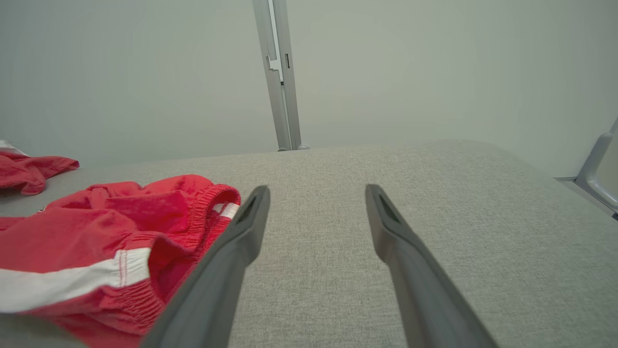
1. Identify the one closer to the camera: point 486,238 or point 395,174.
Point 486,238 is the nearer one.
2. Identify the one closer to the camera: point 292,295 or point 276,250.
Point 292,295 is the nearer one.
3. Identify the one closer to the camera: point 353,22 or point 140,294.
Point 140,294 is the nearer one.
